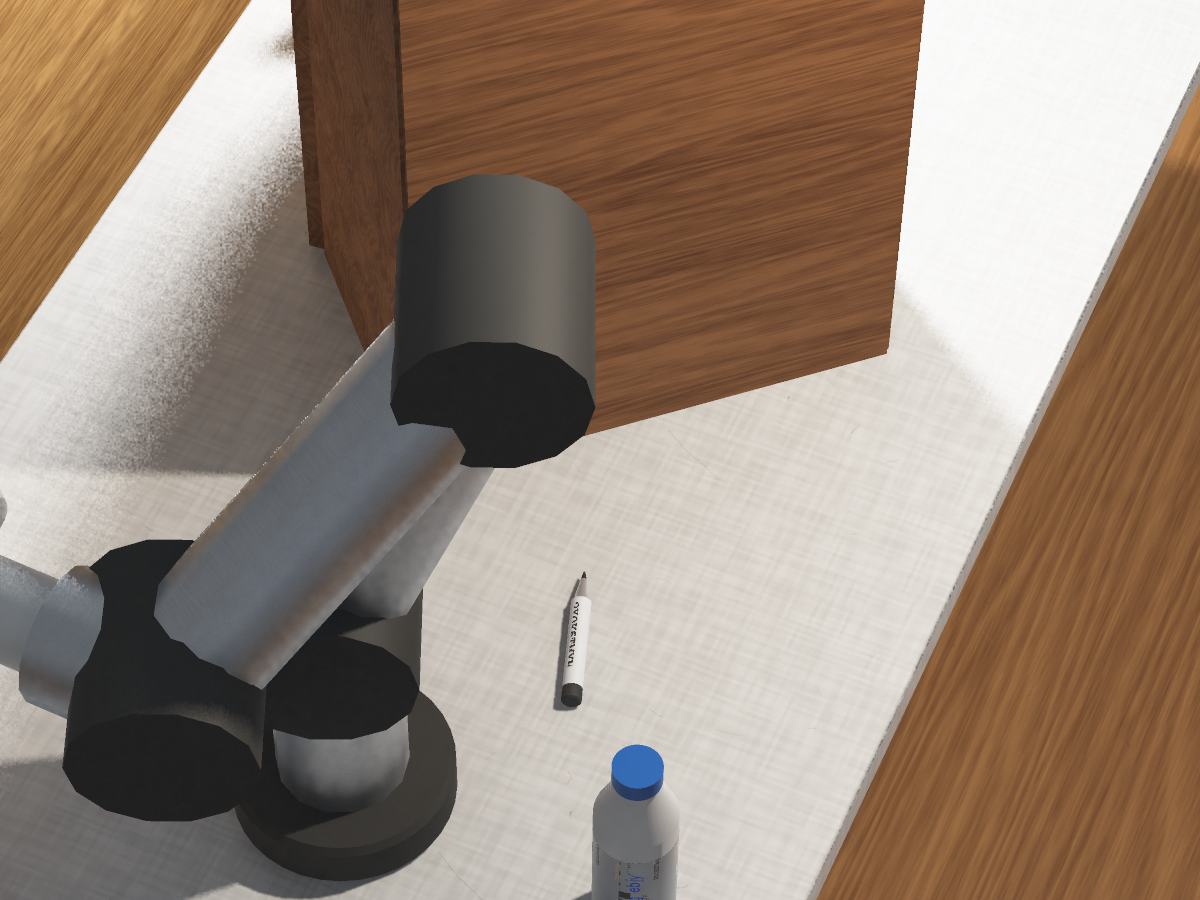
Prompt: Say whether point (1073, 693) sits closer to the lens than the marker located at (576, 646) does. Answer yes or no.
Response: No.

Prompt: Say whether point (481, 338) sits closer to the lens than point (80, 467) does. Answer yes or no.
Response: Yes.

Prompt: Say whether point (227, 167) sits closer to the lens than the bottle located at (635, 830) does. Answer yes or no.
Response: No.

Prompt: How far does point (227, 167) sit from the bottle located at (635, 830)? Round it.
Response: ~0.7 metres.

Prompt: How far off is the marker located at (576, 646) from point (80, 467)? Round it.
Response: ~0.4 metres.

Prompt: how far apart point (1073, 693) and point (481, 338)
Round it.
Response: ~1.3 metres.

